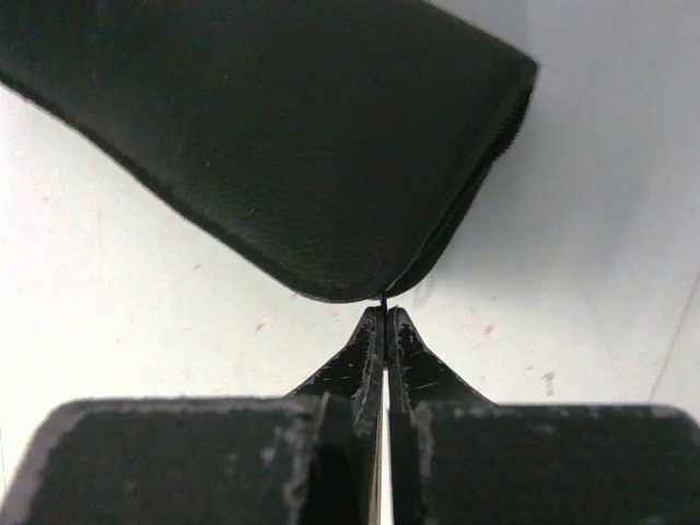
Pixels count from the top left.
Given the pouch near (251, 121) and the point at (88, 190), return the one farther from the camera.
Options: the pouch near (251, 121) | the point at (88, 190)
the point at (88, 190)
